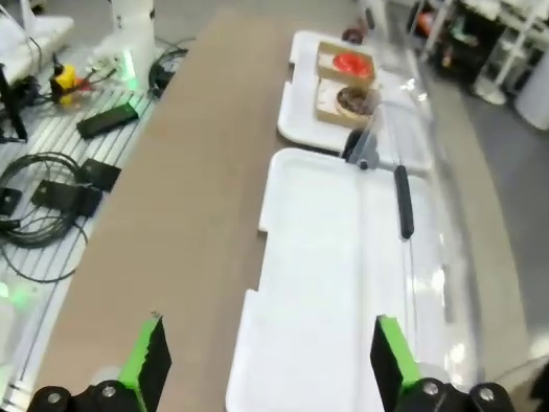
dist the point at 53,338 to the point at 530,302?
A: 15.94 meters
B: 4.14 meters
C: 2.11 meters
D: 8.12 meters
C
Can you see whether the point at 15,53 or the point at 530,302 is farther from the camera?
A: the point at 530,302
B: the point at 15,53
A
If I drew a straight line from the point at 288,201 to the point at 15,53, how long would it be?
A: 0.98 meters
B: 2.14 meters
A
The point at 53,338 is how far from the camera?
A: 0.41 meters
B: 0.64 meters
A
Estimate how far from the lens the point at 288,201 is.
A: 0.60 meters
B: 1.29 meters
A
